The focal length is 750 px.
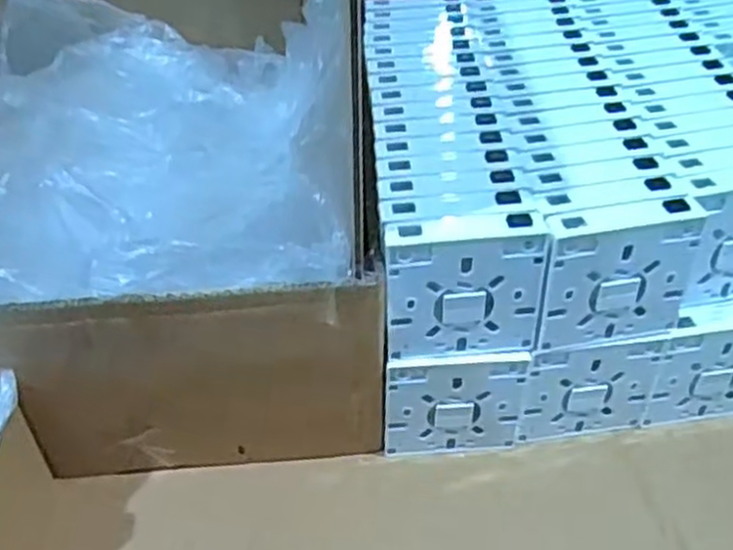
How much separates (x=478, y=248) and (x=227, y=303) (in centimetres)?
13.5

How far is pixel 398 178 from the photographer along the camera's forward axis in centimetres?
43.4

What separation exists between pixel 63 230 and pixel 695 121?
1.265 ft

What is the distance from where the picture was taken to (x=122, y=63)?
0.55 meters

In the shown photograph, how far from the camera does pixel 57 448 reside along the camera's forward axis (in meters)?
0.46

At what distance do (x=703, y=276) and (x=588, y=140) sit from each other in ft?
0.36

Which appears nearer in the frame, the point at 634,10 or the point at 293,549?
the point at 293,549

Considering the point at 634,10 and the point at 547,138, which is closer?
the point at 547,138

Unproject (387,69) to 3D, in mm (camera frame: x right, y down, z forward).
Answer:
(15, -145, 532)

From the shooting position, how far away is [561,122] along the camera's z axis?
18.76 inches

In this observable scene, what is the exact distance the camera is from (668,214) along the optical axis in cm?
40.4

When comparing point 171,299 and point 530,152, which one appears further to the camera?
point 530,152

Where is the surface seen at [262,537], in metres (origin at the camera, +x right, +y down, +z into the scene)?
(-0.063, 0.160, 0.459)

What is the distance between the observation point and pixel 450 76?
1.721ft

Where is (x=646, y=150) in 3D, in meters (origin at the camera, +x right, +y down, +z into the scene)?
(0.167, -0.074, 0.449)

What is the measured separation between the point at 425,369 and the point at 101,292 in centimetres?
18.8

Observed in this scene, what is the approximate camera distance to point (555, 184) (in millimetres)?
428

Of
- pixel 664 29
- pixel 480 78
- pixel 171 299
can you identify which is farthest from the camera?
pixel 664 29

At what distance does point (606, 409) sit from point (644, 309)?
0.09 m

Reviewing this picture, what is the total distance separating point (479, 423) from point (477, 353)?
0.06 metres

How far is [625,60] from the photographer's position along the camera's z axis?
54.0cm

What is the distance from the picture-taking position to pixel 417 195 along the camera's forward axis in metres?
0.42

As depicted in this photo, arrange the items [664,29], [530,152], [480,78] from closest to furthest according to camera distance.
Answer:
[530,152], [480,78], [664,29]
